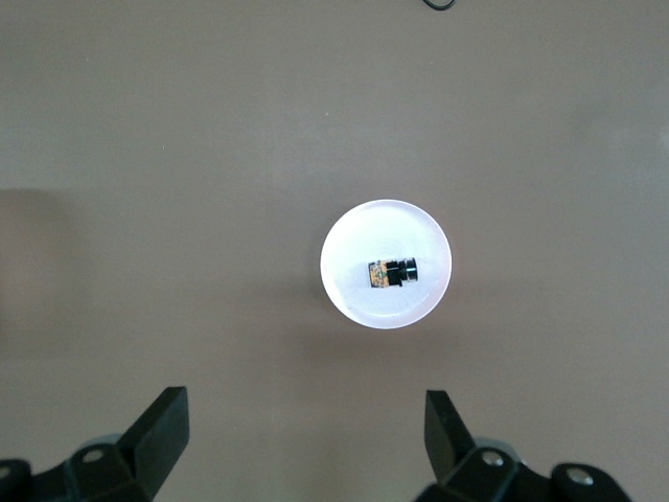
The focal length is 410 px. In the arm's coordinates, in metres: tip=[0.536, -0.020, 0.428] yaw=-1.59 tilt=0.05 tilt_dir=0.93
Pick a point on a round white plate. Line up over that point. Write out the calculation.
Round white plate: pixel (379, 229)
Where the gripper would land: (339, 268)
Gap right in the image ≈ 0.059 m
Gap up in the image ≈ 0.055 m
Image right, in the arm's axes = (cos(yaw), sin(yaw)) = (cos(-1.59), sin(-1.59)) = (-0.019, -1.000)
Image up, in the arm's axes = (-sin(yaw), cos(yaw)) = (1.000, -0.019)
Move = gap right × image right + gap up × image up = 0.059 × (-0.019, -1.000) + 0.055 × (1.000, -0.019) = (0.054, -0.060) m
Goal = tip + move = (0.536, -0.020) + (0.054, -0.060) = (0.590, -0.080) m
Distance to move = √(0.054² + (-0.060)²) = 0.081 m
Lined up already (within 0.02 m)? 0.081 ≥ 0.02, so no
